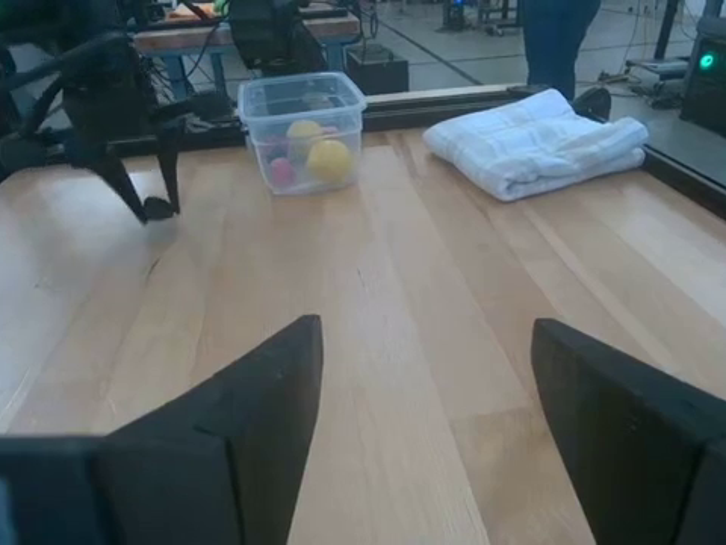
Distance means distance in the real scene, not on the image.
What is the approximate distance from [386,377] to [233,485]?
221 mm

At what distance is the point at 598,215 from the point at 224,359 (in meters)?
0.330

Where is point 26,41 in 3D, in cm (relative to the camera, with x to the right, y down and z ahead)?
(-23.0, -15.8, 34.4)

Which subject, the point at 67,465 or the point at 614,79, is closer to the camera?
the point at 67,465

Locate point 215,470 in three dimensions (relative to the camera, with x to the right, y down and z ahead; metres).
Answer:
(-0.018, 0.024, 0.062)

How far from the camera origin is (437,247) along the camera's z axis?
40.0 cm

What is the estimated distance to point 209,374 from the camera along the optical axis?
29.7 centimetres

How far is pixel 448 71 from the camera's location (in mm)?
4077

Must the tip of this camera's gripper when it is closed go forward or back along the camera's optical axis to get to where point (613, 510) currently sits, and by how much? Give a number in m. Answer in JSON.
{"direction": "back", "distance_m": 0.034}

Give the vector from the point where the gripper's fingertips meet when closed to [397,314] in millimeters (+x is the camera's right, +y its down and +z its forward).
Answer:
(8, 9, 223)

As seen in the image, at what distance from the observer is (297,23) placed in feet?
1.880

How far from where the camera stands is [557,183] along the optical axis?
46.3 cm

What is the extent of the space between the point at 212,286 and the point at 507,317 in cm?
21.6

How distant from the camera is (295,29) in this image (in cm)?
57.3

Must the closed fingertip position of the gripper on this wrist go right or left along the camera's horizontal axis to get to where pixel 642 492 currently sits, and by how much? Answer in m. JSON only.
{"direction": "right", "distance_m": 0.024}

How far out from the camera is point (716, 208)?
1.351 ft

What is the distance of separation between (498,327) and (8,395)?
29.7 cm

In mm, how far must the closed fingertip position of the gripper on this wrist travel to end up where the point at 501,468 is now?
149

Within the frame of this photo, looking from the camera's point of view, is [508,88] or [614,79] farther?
[614,79]

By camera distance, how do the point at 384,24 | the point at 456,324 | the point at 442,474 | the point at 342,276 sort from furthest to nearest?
1. the point at 384,24
2. the point at 342,276
3. the point at 456,324
4. the point at 442,474

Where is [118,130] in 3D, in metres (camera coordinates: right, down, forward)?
(-0.184, -0.107, 0.379)

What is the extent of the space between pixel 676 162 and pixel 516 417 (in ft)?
1.190

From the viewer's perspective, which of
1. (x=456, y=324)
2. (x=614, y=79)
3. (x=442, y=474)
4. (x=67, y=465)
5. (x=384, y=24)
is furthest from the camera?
(x=384, y=24)

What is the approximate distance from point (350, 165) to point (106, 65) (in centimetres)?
22.4

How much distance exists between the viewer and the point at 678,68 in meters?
3.324

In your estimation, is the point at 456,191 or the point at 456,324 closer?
the point at 456,324

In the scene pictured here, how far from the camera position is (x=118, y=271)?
16.03 inches
